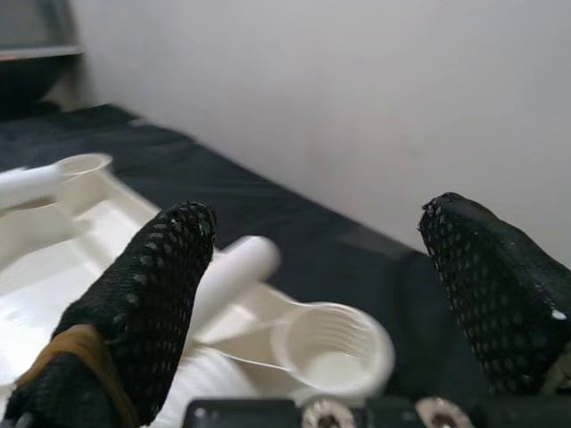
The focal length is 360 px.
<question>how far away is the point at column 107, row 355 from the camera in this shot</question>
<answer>About 5.7 centimetres.</answer>
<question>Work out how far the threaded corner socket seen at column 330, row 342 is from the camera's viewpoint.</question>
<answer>I'd say 20.3 centimetres.</answer>
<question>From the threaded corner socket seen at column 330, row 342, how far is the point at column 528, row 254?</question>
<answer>Roughly 15.3 centimetres in a straight line.</answer>
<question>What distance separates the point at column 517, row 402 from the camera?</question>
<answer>Its depth is about 5.1 centimetres.</answer>
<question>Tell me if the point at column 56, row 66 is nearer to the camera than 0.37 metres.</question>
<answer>No.</answer>
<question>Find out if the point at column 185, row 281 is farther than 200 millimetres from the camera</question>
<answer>No.</answer>
